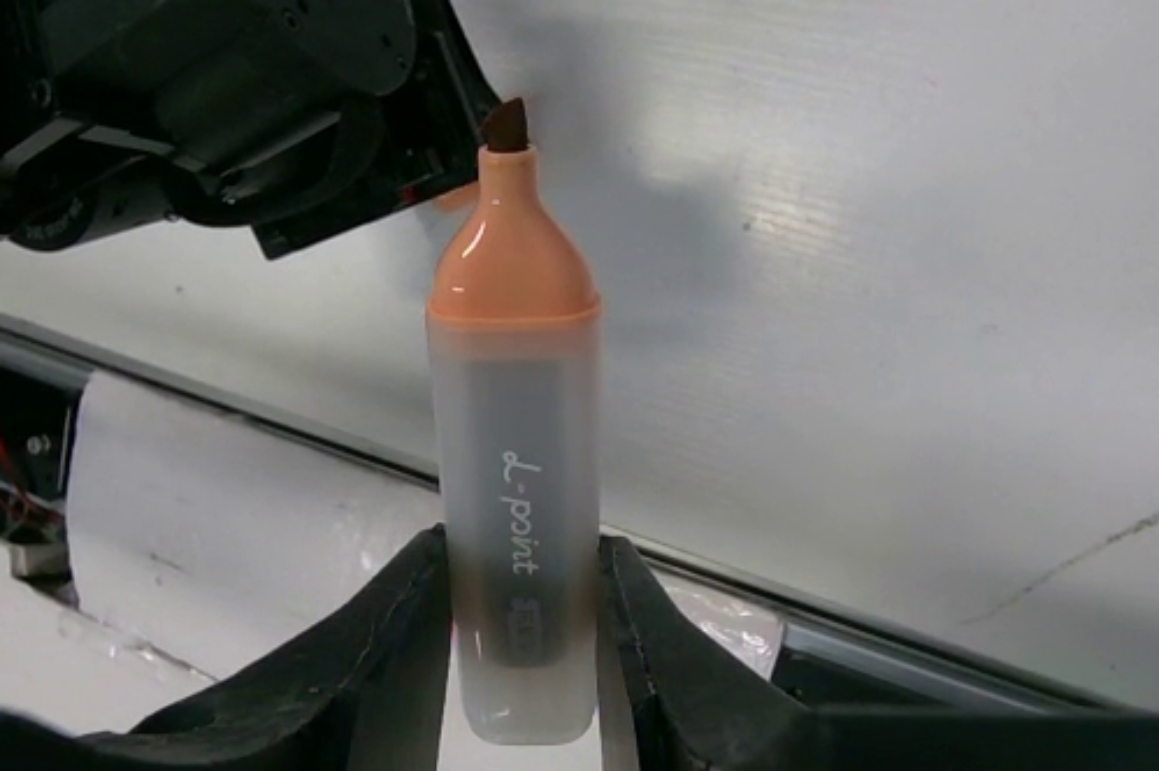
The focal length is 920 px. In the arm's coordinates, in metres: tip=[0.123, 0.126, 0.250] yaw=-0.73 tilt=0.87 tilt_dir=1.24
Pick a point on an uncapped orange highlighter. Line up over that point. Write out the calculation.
Uncapped orange highlighter: at (519, 472)
Where the gripper would land: (523, 556)
Offset right in the image ≈ 0.009 m
Offset up in the image ≈ 0.016 m
Image right, in the arm's axes = (cos(yaw), sin(yaw)) = (cos(-0.73), sin(-0.73)) = (0.745, -0.667)
Image up, in the arm's axes = (-sin(yaw), cos(yaw)) = (0.667, 0.745)
Move = offset right · image right + offset up · image up = 0.009 · (0.745, -0.667) + 0.016 · (0.667, 0.745) = (0.017, 0.006) m
New position = tip + move = (0.123, 0.126) + (0.017, 0.006) = (0.140, 0.132) m
Distance to move = √(0.017² + 0.006²) = 0.018 m
Lined up already (within 0.02 m)? 0.018 < 0.02, so yes
